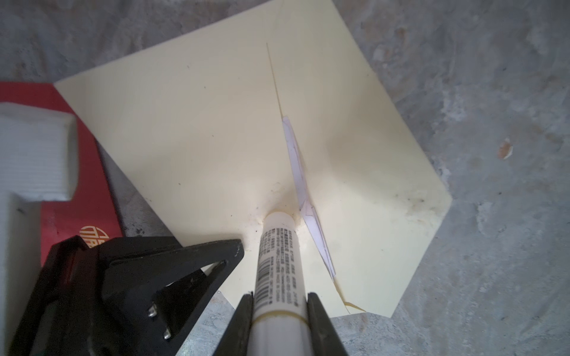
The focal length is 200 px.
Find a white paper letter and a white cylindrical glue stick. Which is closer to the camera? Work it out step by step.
White paper letter: at (300, 184), depth: about 13.2 cm
White cylindrical glue stick: at (279, 256), depth: about 10.0 cm
Depths: 10.0 < 13.2
Closer to the camera: white cylindrical glue stick
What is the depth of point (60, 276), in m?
0.104
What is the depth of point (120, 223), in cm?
16.6
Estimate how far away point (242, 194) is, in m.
0.138
